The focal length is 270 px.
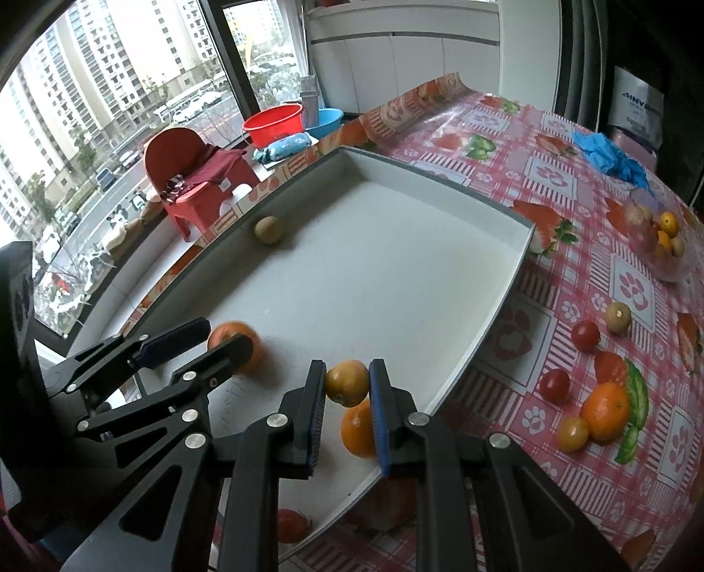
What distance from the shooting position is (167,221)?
1.178 metres

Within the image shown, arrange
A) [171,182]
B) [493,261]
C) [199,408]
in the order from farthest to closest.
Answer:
[171,182] > [493,261] > [199,408]

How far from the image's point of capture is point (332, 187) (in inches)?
10.77

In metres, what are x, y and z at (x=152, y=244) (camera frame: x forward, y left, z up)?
(1.158, 1.029, 0.299)

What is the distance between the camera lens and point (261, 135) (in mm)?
1153

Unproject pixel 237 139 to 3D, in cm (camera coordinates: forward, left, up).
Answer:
(137.7, 66.9, 100.5)

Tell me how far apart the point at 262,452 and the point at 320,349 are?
0.399ft

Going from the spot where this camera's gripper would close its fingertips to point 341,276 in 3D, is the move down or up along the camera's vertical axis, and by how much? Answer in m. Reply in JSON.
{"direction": "up", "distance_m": 0.055}

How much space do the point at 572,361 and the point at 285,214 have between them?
284 millimetres

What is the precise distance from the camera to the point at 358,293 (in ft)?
0.661

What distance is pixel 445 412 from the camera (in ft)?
0.495

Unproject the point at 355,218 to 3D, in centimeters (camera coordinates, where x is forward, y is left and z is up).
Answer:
(24.3, -1.0, 7.6)

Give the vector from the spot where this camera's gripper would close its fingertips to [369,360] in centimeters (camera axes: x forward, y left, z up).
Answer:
(4.4, -1.5, -0.2)

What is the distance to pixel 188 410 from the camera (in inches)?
3.51

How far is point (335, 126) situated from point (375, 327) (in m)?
1.654

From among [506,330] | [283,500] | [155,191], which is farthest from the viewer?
[155,191]

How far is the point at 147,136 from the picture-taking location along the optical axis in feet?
3.950

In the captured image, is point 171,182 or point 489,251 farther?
point 171,182

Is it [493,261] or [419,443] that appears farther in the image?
[493,261]

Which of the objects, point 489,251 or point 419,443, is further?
point 489,251

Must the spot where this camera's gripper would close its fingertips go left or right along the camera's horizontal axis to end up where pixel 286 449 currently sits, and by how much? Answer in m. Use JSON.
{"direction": "left", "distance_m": 0.018}

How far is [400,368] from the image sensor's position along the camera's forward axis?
0.168 meters

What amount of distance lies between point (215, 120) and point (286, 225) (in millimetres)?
1760

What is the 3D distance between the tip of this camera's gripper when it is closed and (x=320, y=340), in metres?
0.061

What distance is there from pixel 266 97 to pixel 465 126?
171.5cm

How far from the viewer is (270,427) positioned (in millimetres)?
72

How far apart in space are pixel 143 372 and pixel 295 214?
0.206m
